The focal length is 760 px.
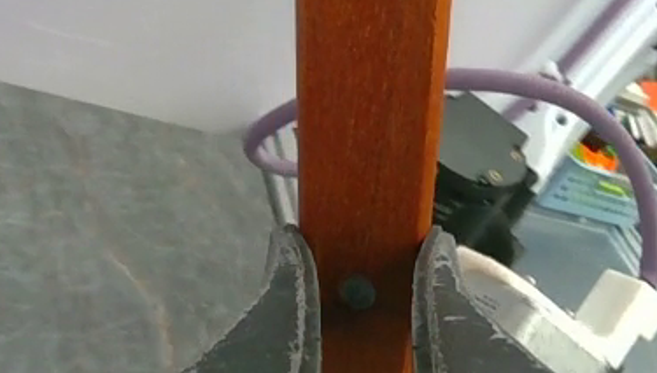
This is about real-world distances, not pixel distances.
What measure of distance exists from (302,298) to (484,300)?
14.2 centimetres

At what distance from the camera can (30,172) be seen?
0.61 metres

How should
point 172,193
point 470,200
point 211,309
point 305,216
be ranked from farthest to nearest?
point 172,193 > point 211,309 > point 470,200 > point 305,216

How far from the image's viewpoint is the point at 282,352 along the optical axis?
8.8cm

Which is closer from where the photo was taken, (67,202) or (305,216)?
(305,216)

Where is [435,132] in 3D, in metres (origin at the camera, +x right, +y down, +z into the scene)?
(0.019, -0.010, 0.131)

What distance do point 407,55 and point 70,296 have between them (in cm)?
47.0

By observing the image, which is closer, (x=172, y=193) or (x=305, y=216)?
(x=305, y=216)

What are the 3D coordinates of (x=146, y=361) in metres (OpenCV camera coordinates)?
(-0.122, 0.118, 0.528)

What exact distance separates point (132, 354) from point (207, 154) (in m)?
0.26

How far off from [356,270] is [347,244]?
20 millimetres

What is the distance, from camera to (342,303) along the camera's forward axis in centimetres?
10.4

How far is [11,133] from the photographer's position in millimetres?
636

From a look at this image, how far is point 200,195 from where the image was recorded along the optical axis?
68.8 centimetres

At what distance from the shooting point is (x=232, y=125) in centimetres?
82.4

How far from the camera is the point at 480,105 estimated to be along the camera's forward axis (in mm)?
323

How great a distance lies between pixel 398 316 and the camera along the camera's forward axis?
0.10 m

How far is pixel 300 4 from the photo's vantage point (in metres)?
0.12

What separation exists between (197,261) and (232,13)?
10.03 inches

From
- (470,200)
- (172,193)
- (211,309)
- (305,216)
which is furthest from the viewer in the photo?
(172,193)

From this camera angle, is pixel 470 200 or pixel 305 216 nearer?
pixel 305 216

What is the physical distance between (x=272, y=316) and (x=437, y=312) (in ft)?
0.07

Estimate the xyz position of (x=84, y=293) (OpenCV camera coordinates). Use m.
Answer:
(-0.170, 0.075, 0.548)
